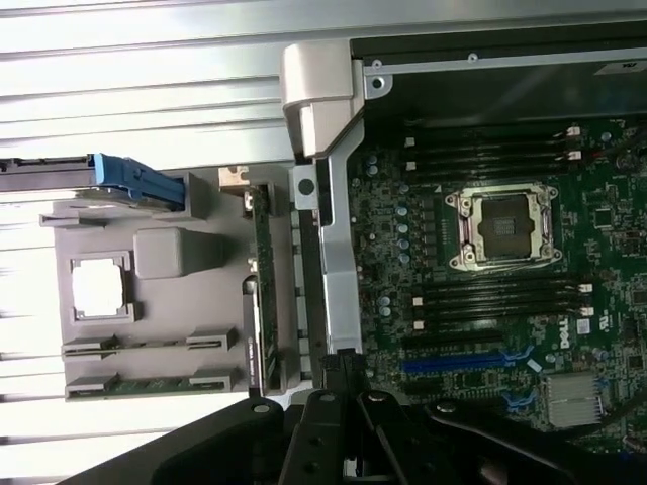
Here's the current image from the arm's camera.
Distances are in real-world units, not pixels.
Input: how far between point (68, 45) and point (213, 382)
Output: 340mm
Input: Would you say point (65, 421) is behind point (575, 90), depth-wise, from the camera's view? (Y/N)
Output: Y
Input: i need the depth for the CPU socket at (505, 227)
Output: 352mm
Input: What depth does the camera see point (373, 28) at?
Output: 371mm
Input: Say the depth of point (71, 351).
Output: 344mm
